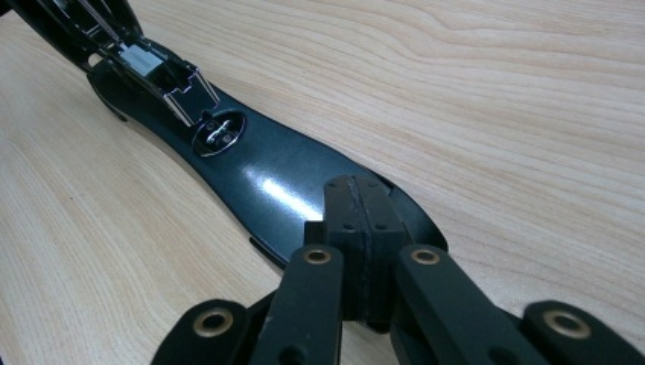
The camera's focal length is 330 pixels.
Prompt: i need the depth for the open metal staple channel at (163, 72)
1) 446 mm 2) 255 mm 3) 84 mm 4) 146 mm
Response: 4

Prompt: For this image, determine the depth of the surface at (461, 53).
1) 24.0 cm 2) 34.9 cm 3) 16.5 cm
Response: 3

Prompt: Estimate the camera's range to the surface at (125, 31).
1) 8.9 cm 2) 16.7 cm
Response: 2

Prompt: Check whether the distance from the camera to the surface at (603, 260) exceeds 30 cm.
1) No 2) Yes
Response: 1

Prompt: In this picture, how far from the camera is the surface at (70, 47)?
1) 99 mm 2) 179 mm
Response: 2

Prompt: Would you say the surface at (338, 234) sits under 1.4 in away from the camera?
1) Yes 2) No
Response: 2

